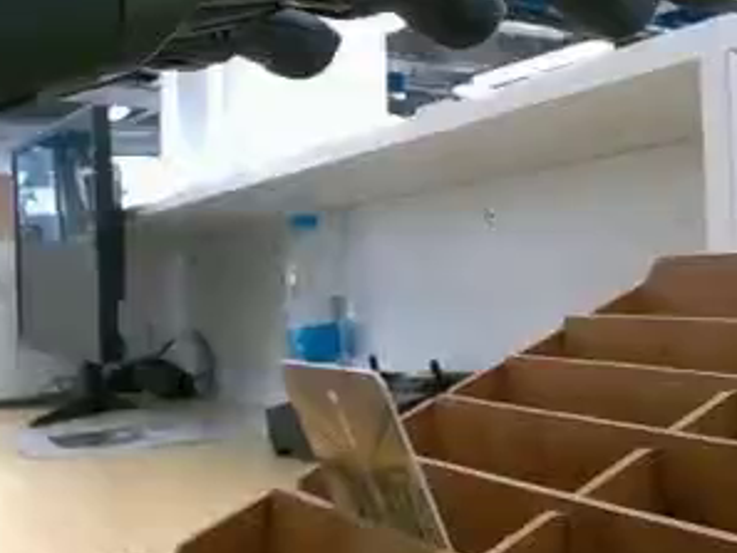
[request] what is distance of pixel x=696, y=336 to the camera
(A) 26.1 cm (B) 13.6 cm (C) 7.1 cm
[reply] A
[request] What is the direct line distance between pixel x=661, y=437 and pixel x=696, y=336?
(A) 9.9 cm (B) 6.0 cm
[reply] B
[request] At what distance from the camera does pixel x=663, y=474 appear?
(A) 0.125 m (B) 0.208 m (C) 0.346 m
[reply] B
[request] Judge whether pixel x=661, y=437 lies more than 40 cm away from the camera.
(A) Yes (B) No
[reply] B
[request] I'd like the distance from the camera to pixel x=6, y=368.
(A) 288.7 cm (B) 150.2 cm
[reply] B
